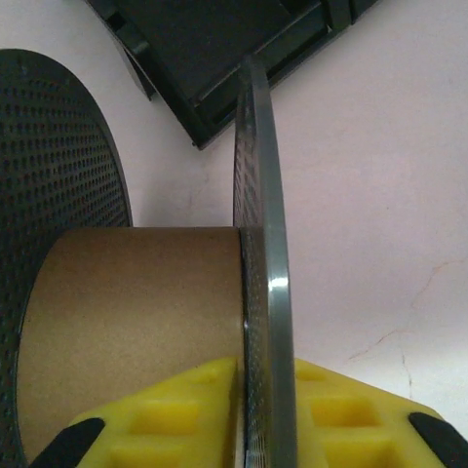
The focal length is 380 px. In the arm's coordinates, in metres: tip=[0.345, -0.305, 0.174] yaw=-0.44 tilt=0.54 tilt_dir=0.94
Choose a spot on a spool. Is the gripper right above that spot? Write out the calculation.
Spool: pixel (133, 312)
Where the gripper would land: (255, 376)
Error right in the image ≈ -0.031 m
Error up in the image ≈ 0.015 m
Image right, in the arm's axes = (cos(yaw), sin(yaw)) = (cos(-0.44), sin(-0.44)) = (0.905, -0.426)
Image up, in the arm's axes = (-sin(yaw), cos(yaw)) = (0.426, 0.905)
Move = error right × image right + error up × image up = -0.031 × (0.905, -0.426) + 0.015 × (0.426, 0.905) = (-0.022, 0.027) m
Goal = tip + move = (0.345, -0.305) + (-0.022, 0.027) = (0.323, -0.278) m
Length of the move = √((-0.022)² + 0.027²) = 0.035 m
Lined up (within 0.02 m)? 0.035 ≥ 0.02, so no
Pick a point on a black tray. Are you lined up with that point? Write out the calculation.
Black tray: pixel (220, 50)
Where the gripper would land: (255, 376)
Error right in the image ≈ -0.004 m
Error up in the image ≈ 0.165 m
Image right, in the arm's axes = (cos(yaw), sin(yaw)) = (cos(-0.44), sin(-0.44)) = (0.905, -0.426)
Image up, in the arm's axes = (-sin(yaw), cos(yaw)) = (0.426, 0.905)
Move = error right × image right + error up × image up = -0.004 × (0.905, -0.426) + 0.165 × (0.426, 0.905) = (0.067, 0.151) m
Goal = tip + move = (0.345, -0.305) + (0.067, 0.151) = (0.412, -0.154) m
Length of the move = √(0.067² + 0.151²) = 0.165 m
Lined up (within 0.02 m)? 0.165 ≥ 0.02, so no
